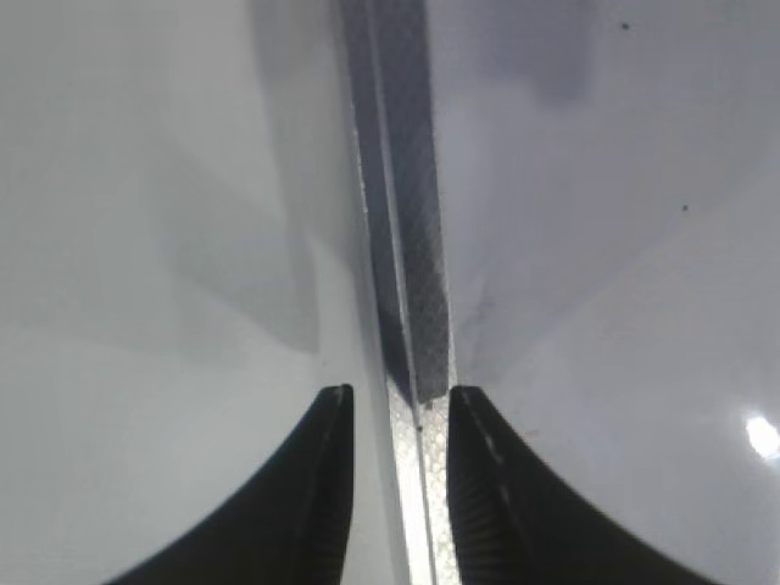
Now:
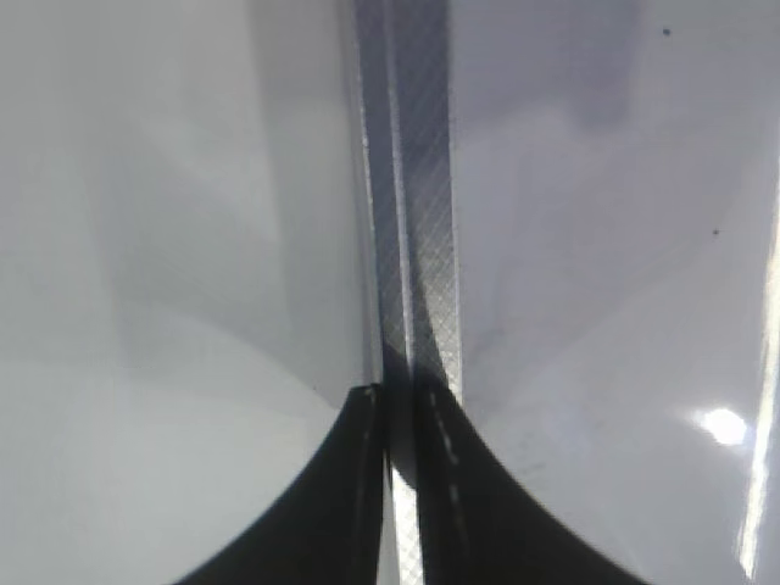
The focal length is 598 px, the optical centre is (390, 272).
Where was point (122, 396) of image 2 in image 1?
[152, 370]
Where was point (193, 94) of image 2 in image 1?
[210, 100]
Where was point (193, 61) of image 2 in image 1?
[209, 72]
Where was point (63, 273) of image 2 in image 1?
[101, 259]
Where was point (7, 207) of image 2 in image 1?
[54, 202]
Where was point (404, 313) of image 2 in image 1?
[396, 286]
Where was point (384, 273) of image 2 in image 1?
[377, 250]
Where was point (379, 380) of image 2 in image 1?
[378, 353]
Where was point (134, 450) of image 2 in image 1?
[163, 419]
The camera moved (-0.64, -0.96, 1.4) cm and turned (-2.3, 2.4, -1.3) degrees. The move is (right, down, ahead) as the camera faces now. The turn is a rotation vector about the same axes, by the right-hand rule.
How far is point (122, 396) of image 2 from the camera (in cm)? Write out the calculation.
Same point in image 1: (152, 370)
Lens distortion: small
With the camera's turn undone = (152, 370) rotated by (2.3, -2.4, 1.3) degrees = (122, 341)
Shift in y = 341 − 396 = -55 px
Pixels from centre = 341 − 272 = 69 px
Depth = (focal length × move down − pixels from centre × move ahead) ÷ shift = (598 × (-0.96) − 69 × 1.4) ÷ (-55) = (-574.08 − 96.6) ÷ (-55) = -670.68 ÷ (-55) = 12.2 cm
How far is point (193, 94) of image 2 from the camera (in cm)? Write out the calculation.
Same point in image 1: (210, 100)
Lens distortion: small
With the camera's turn undone = (210, 100) rotated by (2.3, -2.4, 1.3) degrees = (184, 67)
Shift in y = 67 − 94 = -27 px
Pixels from centre = 67 − 272 = -205 px
Depth = (focal length × move down − pixels from centre × move ahead) ÷ shift = (598 × (-0.96) − (-205) × 1.4) ÷ (-27) = (-574.08 − (-287)) ÷ (-27) = -287.08 ÷ (-27) = 10.6 cm
